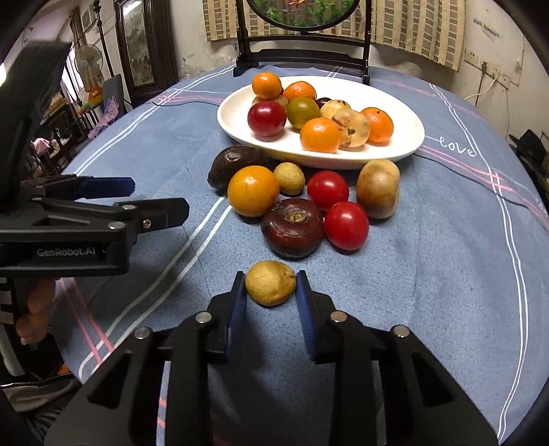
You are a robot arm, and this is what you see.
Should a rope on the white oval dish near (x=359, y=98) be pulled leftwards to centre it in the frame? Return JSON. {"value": "yes"}
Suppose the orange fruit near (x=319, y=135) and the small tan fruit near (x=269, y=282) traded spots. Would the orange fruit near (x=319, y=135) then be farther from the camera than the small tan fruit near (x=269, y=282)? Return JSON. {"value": "no"}
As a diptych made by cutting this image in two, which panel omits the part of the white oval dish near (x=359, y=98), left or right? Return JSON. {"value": "left"}
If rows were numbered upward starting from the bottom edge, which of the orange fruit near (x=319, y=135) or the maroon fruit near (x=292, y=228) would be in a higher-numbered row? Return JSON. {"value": "the orange fruit"}
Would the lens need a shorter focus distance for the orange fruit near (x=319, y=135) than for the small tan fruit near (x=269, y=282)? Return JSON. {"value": "no"}
